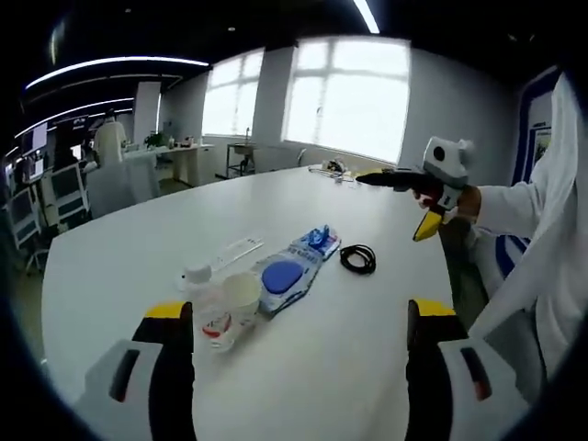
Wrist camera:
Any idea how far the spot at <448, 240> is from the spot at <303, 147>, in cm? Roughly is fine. 222 centimetres
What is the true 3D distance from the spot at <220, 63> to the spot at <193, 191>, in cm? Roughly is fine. 413 centimetres
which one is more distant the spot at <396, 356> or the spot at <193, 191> The spot at <193, 191>
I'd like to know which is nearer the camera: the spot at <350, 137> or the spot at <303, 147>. The spot at <350, 137>
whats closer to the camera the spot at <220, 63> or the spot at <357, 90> The spot at <357, 90>
